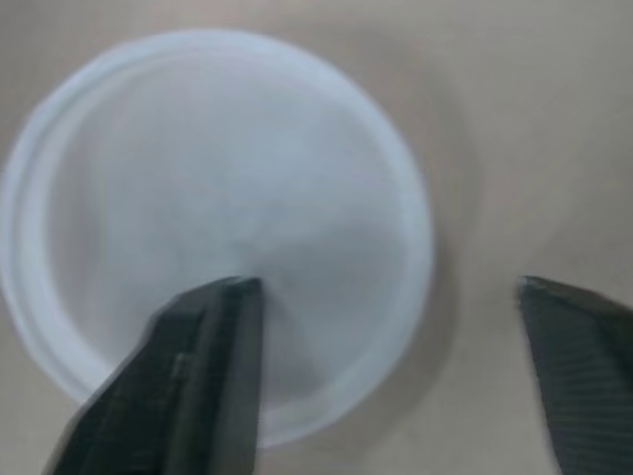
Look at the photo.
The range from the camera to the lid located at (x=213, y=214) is 4 in.
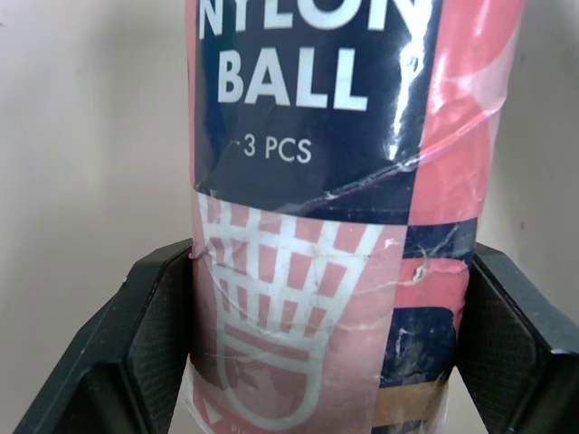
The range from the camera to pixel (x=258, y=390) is 3 in.
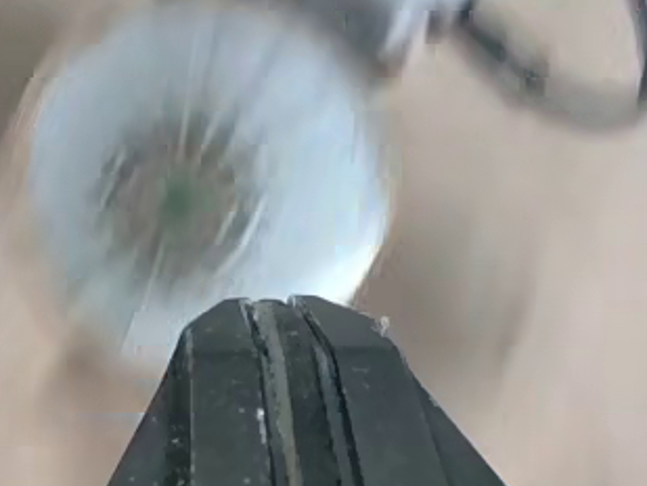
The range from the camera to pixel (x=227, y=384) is 3 in.
